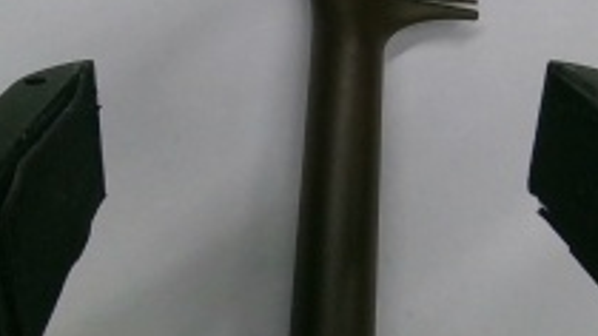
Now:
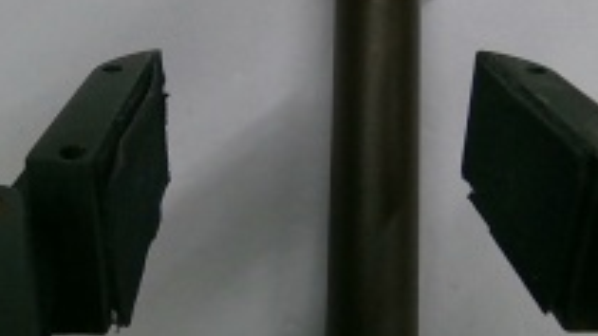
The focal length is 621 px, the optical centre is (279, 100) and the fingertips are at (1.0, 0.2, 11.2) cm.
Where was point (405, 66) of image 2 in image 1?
[368, 106]
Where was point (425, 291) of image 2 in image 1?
[383, 317]
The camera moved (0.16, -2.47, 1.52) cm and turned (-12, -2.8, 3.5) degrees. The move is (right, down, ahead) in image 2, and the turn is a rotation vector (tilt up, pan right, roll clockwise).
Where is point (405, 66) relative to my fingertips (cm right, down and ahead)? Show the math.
In image 1: (368, 106)
Lens distortion: small
With the camera's turn undone = (368, 106) rotated by (12, 2.8, -3.5) degrees = (398, -33)
Disparity in y = -33 − 66 = -99 px
Pixels from centre = -33 − 100 = -133 px
Depth = (focal length × move down − pixels from centre × move ahead) / disparity = (621 × (-2.47) − (-133) × 1.52) / (-99) = (-1533.87 − (-202.16)) / (-99) = -1331.71 / (-99) = 13.5 cm
Right of the camera = (x − centre x) × depth / focal length = (405 − 279) × 13.5 / 621 = 2.7 cm
Down from the camera = (y − centre y) × depth / focal length = (66 − 100) × 13.5 / 621 = -0.7 cm
From the fingertips = (right, down, depth) − fingertips = (2.7, -0.7, 13.5) − (1.0, 0.2, 11.2) = (1.7, -0.9, 2.3) cm
If I closed now, would that point be between the fingertips? no
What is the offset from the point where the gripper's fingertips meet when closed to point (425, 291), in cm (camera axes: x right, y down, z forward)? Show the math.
In image 1: (383, 317)
Lens distortion: small
With the camera's turn undone = (383, 317) rotated by (12, 2.8, -3.5) degrees = (418, 173)
Disparity in y = 173 − 291 = -118 px
Pixels from centre = 173 − 100 = 73 px
Depth = (focal length × move down − pixels from centre × move ahead) / disparity = (621 × (-2.47) − 73 × 1.52) / (-118) = (-1533.87 − 110.96) / (-118) = -1644.83 / (-118) = 13.9 cm
Right of the camera = (x − centre x) × depth / focal length = (425 − 279) × 13.9 / 621 = 3.3 cm
Down from the camera = (y − centre y) × depth / focal length = (291 − 100) × 13.9 / 621 = 4.3 cm
From the fingertips = (right, down, depth) − fingertips = (3.3, 4.3, 13.9) − (1.0, 0.2, 11.2) = (2.3, 4.1, 2.7) cm
If I closed now, would that point be between the fingertips? no
